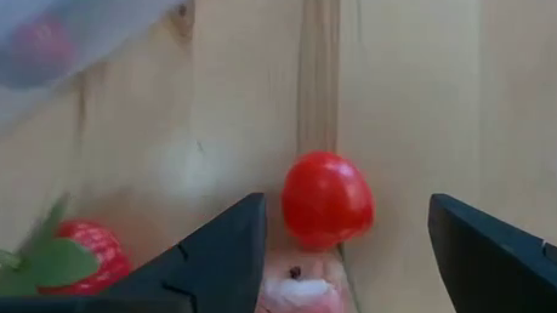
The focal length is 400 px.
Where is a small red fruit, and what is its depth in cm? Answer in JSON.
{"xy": [328, 199], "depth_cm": 10.3}
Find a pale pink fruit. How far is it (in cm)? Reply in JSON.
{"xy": [297, 308], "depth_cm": 10.5}
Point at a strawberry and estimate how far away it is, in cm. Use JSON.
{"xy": [87, 256], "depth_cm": 9.9}
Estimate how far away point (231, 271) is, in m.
0.072
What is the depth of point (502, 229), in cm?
8.3
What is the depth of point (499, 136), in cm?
12.1
